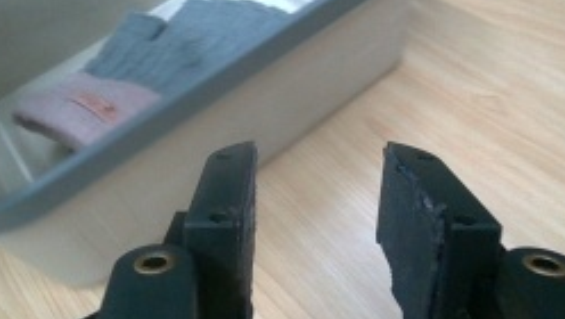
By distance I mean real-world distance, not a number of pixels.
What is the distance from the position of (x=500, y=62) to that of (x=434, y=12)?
0.200 feet

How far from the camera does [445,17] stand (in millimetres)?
331

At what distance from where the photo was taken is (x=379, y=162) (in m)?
0.27

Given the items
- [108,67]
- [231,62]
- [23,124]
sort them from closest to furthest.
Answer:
1. [231,62]
2. [23,124]
3. [108,67]

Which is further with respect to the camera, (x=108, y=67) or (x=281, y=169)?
(x=108, y=67)

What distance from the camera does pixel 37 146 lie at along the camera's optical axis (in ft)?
0.99

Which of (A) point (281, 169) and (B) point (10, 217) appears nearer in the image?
(B) point (10, 217)

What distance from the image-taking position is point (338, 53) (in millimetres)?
250

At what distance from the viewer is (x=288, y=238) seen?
248 millimetres

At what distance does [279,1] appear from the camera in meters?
0.36

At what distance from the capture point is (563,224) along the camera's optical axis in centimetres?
23.4

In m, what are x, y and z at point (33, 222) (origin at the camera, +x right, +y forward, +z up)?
(-0.093, 0.181, -0.023)

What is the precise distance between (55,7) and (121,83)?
0.10m

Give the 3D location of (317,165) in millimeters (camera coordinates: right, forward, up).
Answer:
(19, 272, -3)

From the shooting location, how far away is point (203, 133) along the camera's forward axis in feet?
0.71

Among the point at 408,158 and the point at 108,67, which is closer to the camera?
the point at 408,158

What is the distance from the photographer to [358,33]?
251mm

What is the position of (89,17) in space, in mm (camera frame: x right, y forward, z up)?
(-135, 345, 100)

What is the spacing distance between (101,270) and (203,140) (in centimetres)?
8.2

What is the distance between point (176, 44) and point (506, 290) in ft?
0.91

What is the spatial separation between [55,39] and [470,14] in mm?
281

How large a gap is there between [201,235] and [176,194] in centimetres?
16.8

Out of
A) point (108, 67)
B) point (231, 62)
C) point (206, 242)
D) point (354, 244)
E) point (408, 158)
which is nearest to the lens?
point (206, 242)
